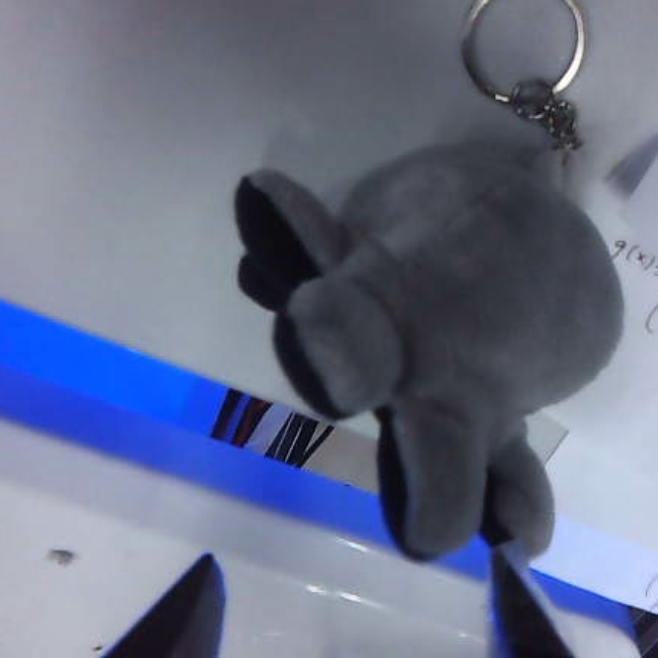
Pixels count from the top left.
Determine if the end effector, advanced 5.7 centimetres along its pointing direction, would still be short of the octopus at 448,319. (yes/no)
No
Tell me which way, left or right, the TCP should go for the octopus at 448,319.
Right
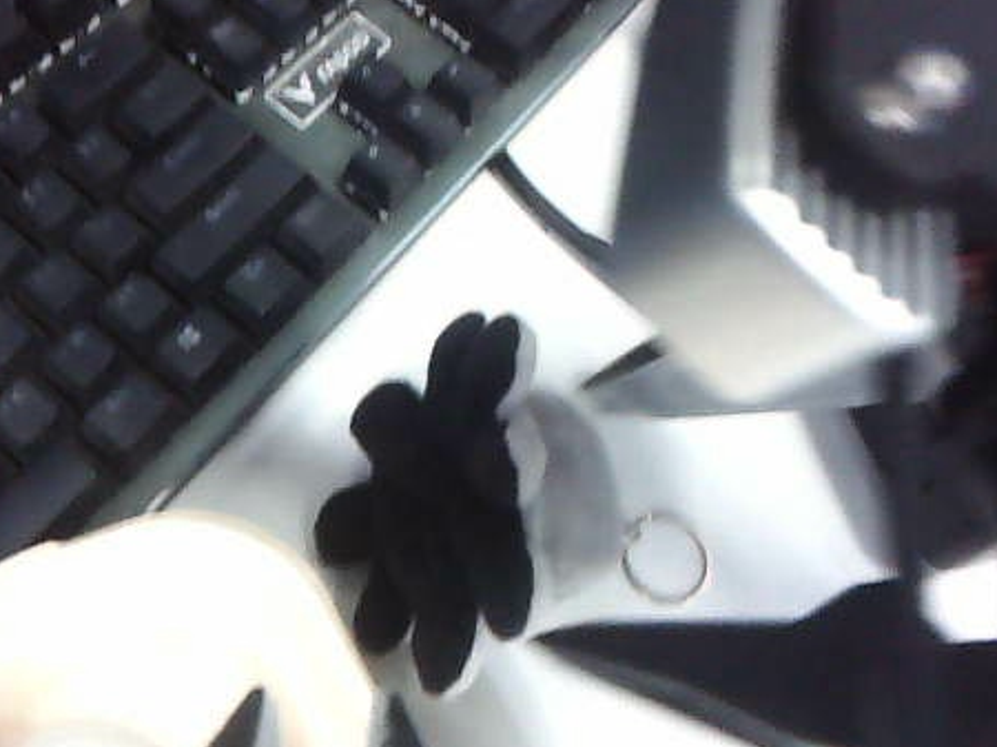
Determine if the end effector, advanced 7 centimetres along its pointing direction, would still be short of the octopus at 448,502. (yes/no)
Yes
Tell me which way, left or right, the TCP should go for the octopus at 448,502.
Right
